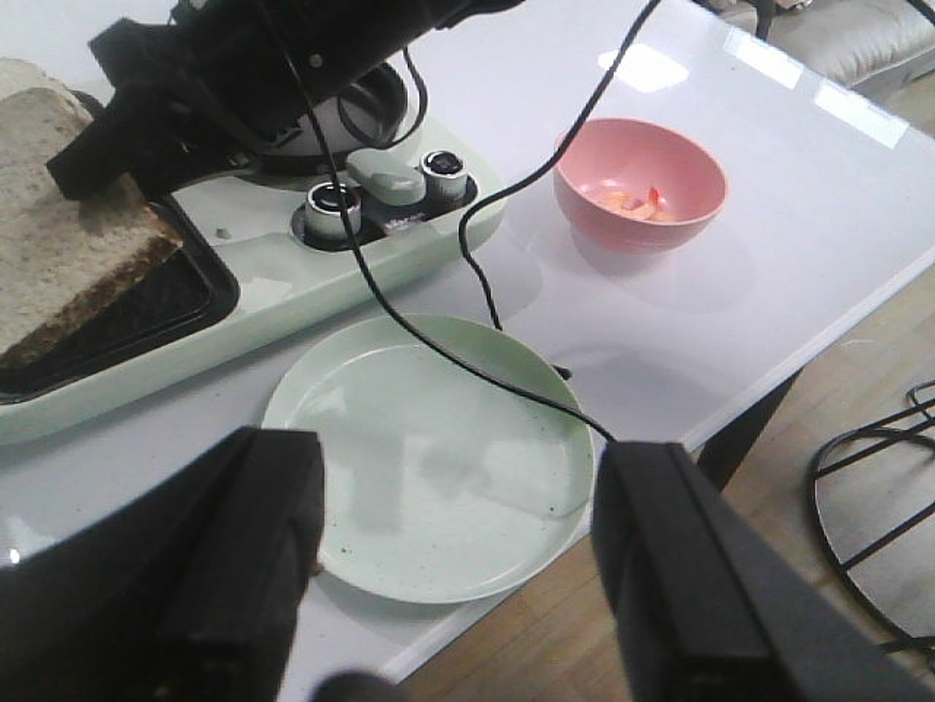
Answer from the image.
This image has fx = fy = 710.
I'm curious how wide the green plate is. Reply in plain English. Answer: The true width of the green plate is 17.8 cm.
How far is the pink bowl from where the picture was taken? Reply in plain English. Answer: The distance from the camera to the pink bowl comes out to 60.0 cm.
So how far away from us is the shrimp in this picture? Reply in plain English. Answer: Along the camera's viewing axis, the shrimp is 58.8 cm out.
